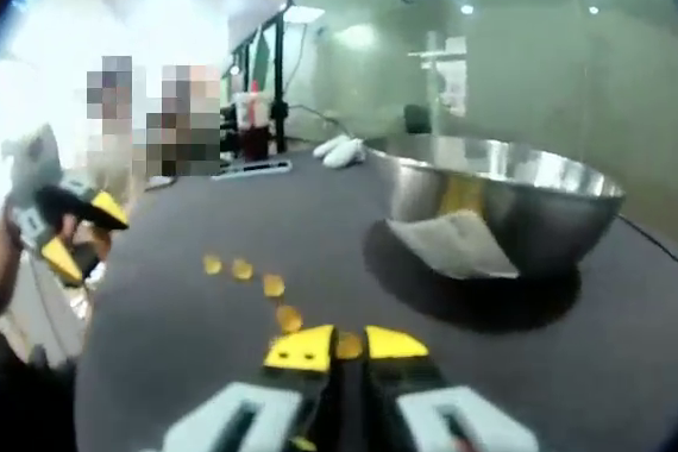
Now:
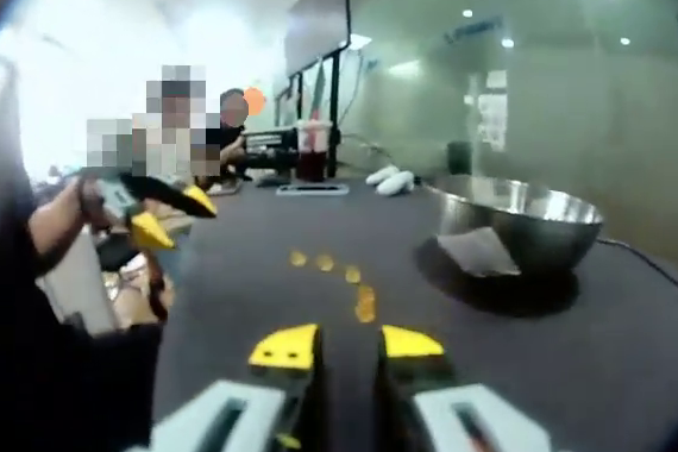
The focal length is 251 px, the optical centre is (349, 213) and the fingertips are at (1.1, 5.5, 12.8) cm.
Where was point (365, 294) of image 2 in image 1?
[287, 316]
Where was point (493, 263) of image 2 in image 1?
[476, 259]
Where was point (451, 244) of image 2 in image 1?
[407, 233]
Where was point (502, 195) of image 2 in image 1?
[475, 158]
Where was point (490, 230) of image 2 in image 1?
[470, 210]
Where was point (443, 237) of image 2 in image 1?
[396, 220]
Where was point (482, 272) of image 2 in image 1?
[460, 273]
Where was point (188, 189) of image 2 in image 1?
[97, 198]
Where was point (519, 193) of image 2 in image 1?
[498, 155]
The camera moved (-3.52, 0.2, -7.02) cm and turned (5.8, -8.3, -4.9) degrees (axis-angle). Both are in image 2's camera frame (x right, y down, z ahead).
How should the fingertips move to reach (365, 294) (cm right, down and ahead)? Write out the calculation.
In image 1: (287, 316)
Lens distortion: too large to triangulate
Estimated depth ≈ 20.4 cm
Right of the camera ≈ 1.4 cm
Down from the camera ≈ 6.8 cm
From the fingertips = (right, down, depth) - fingertips = (1.4, 6.8, 20.4) - (1.1, 5.5, 12.8) = (0.3, 1.3, 7.6) cm
Between the fingers? no
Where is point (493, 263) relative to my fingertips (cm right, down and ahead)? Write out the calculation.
In image 1: (476, 259)
Lens distortion: significant, but it mostly cancels in the depth
With the camera's turn undone = (476, 259) rotated by (-5.8, 8.3, 4.9) degrees = (524, 305)
Disparity in y = 305 - 263 = 42 px
Pixels from centre = 305 - 213 = 92 px
Depth = (focal length * move down - pixels from centre * move ahead) / disparity = (251 * 0.2 - 92 * (-7.02)) / 42 = (50.2 - (-645.84)) / 42 = 696.04 / 42 = 16.6 cm
Right of the camera ≈ 10.9 cm
Down from the camera ≈ 3.8 cm
From the fingertips = (right, down, depth) - fingertips = (10.9, 3.8, 16.6) - (1.1, 5.5, 12.8) = (9.8, -1.7, 3.8) cm
Between the fingers? no
